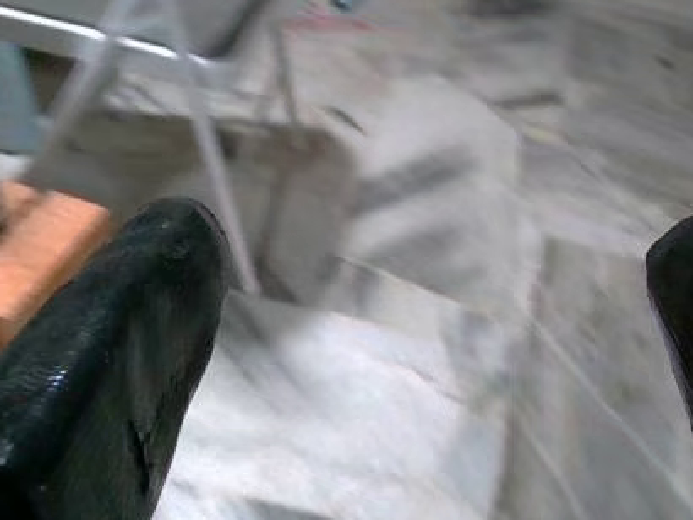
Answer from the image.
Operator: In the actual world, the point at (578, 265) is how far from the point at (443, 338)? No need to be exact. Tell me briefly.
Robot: Roughly 33 cm in a straight line.
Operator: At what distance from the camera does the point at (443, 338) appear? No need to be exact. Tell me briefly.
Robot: Around 104 cm.
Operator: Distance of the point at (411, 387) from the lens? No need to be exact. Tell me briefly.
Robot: Around 97 cm.
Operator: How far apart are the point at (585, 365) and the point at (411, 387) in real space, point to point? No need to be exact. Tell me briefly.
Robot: Roughly 29 cm.
